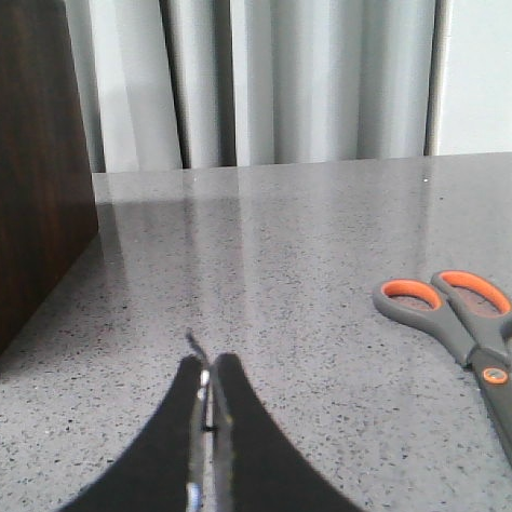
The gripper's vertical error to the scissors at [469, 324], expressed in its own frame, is 7.4 cm down.
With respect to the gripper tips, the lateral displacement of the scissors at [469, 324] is 14.5 cm right.
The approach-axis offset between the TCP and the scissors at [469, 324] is 16.3 cm.
